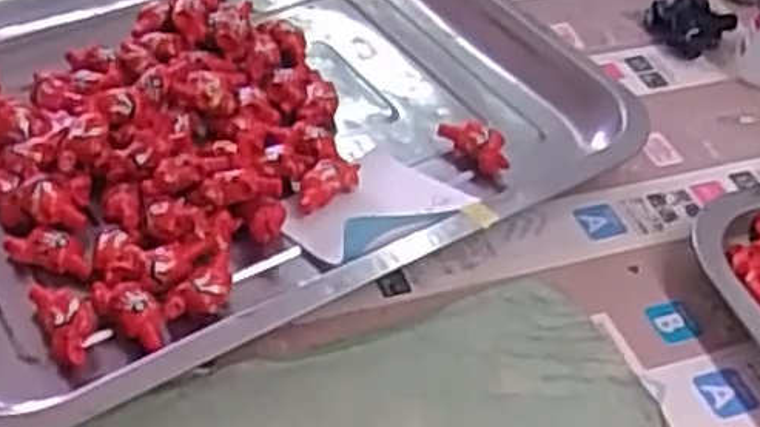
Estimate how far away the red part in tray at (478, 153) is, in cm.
48.5
